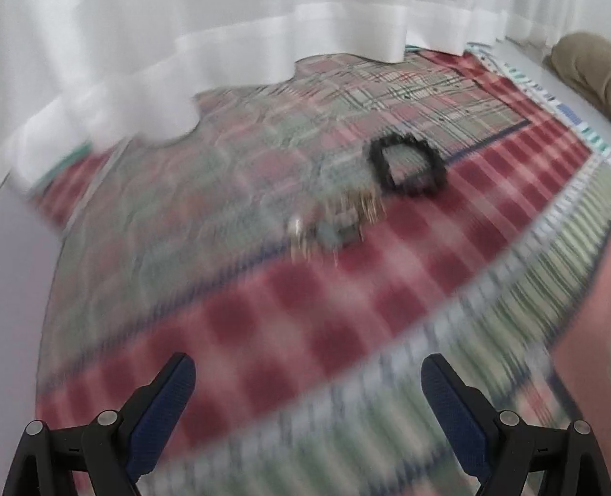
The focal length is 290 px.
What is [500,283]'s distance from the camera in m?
0.171

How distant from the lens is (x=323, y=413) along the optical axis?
14.1 centimetres

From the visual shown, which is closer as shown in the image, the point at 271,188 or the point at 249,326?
the point at 249,326

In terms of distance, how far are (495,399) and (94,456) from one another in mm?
193

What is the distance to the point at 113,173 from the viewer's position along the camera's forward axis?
0.266m

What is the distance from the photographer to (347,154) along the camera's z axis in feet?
0.798

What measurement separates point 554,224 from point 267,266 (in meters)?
0.251

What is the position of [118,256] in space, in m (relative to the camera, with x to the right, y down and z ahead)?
(-0.154, 0.004, 0.207)

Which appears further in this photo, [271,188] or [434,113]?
[434,113]

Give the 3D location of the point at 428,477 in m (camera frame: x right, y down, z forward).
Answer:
(0.069, 0.125, 0.115)

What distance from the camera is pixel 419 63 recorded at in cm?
35.1

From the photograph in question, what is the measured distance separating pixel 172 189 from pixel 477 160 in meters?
0.280

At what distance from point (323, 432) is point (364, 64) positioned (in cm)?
41.4

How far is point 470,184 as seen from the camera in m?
0.219

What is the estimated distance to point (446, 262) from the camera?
0.182 m

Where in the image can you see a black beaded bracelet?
(408, 166)

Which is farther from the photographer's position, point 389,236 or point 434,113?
point 434,113

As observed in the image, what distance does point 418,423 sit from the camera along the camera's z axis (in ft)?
0.434
